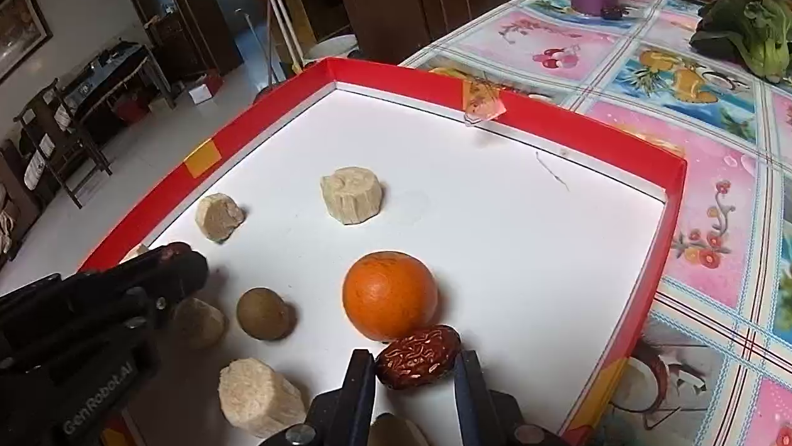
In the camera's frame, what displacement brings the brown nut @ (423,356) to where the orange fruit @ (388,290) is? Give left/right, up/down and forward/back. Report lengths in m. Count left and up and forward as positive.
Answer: 0.011, 0.020, 0.006
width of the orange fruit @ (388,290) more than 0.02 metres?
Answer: Yes.
